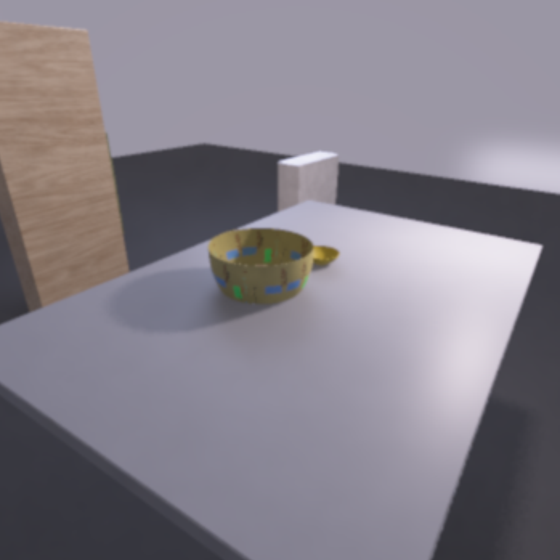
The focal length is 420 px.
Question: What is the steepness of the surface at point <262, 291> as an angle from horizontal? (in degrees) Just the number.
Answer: 75

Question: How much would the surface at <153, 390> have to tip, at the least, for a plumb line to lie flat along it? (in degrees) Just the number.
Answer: 90

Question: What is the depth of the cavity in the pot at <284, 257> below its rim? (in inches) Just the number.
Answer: 3

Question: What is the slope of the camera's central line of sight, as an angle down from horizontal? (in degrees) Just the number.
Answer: 26

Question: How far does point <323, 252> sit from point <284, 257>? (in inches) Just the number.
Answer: 5

